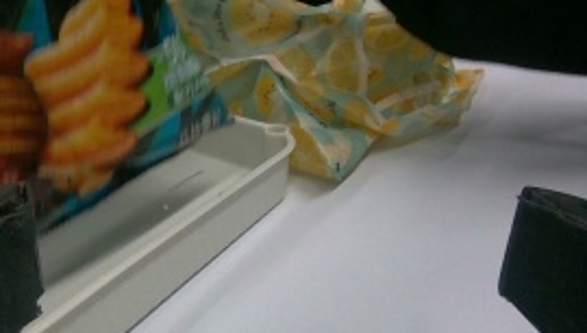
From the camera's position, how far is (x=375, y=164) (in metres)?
0.359

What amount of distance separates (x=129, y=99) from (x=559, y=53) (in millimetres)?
267

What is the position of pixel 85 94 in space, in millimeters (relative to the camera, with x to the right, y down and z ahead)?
(-95, -33, 207)

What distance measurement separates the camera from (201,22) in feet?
1.193

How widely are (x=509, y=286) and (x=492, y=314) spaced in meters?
0.155

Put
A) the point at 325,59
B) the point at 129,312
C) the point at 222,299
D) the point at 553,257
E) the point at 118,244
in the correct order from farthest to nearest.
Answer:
1. the point at 325,59
2. the point at 118,244
3. the point at 222,299
4. the point at 129,312
5. the point at 553,257

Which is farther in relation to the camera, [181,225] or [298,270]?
[298,270]

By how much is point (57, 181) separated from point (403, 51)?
27.9 cm

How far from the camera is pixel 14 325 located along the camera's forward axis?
0.073 metres

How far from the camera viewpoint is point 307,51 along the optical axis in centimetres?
34.9

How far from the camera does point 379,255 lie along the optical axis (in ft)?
0.882

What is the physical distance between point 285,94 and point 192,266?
0.144 meters

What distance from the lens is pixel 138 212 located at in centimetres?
29.6

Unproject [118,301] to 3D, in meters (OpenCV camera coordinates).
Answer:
(-0.078, 0.060, 0.199)

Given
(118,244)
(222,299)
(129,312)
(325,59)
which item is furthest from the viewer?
(325,59)

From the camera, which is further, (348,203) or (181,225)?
(348,203)

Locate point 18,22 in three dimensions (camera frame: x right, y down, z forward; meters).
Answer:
(-0.113, -0.060, 0.183)

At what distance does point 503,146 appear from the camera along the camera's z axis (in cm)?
38.6

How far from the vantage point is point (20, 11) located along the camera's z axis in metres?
0.182

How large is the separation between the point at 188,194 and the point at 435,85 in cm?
23.9

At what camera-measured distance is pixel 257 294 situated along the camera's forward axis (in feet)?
0.781

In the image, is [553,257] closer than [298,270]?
Yes

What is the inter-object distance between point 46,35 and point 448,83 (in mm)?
353
